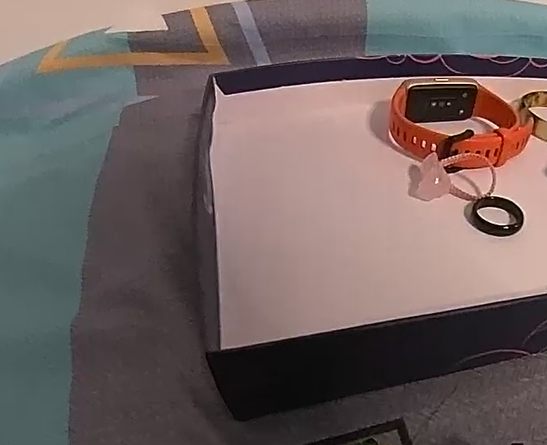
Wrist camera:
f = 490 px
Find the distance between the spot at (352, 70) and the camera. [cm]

About 26.3cm.

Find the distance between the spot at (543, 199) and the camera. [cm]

About 19.6cm.

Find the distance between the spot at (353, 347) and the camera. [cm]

About 11.9cm.

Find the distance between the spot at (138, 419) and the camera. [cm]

About 13.7cm.

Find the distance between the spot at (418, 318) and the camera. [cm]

About 11.6cm.

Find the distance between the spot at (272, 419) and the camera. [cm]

About 13.1cm.

